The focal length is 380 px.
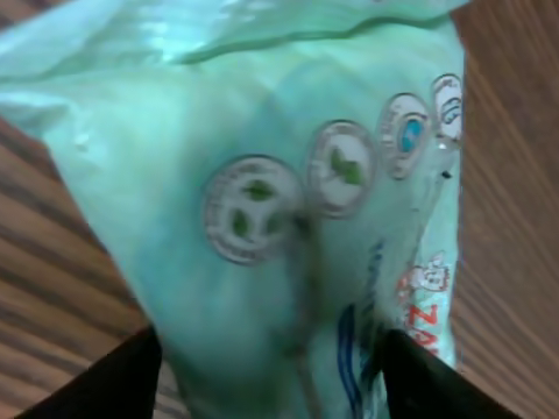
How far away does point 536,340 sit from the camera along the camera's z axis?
150mm

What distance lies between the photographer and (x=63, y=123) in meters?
0.069

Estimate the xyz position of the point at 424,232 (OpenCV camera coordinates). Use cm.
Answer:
(3.8, 0.6, 10.0)

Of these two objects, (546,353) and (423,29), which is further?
(546,353)

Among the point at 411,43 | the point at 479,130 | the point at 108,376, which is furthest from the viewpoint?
the point at 479,130

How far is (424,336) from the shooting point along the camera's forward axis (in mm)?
111

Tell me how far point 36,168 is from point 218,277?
0.150 ft

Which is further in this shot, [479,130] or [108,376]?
[479,130]

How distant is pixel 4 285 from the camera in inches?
3.31

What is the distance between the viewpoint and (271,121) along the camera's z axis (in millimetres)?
74

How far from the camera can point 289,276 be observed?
7.9 centimetres

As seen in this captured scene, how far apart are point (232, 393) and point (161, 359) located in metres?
0.028

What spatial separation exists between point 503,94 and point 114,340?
12.7 centimetres

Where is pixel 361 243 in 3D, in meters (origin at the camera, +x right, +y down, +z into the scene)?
(0.018, 0.008, 0.084)

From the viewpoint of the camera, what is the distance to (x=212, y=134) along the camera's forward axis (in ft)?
0.234

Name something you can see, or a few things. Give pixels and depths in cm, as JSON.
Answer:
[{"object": "green packet", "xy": [287, 199], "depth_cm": 7.6}]

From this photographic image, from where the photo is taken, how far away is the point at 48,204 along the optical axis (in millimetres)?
82

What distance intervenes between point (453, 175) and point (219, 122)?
7.1 cm
